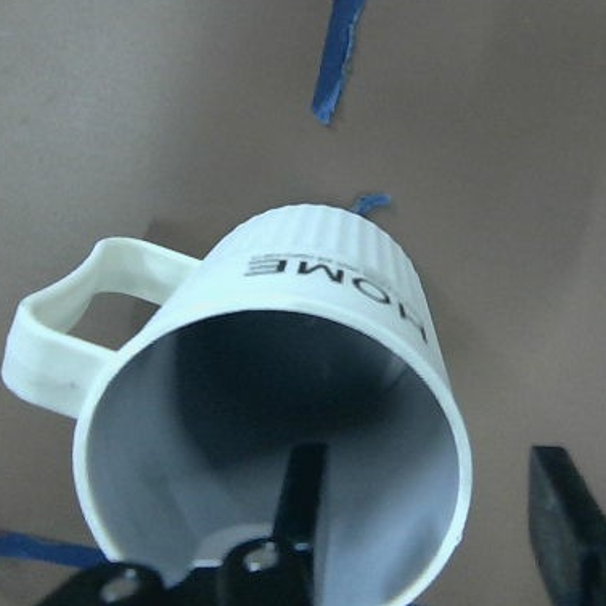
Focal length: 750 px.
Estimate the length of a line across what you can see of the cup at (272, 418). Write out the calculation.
Physical span ≈ 7.8 cm
Edge pixels: (73, 454), (448, 387)
Apparent span = √((448 - 73)² + (454 - 387)²) = 381 px
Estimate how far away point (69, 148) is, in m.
0.235
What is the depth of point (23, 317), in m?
0.168
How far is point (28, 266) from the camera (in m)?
0.245
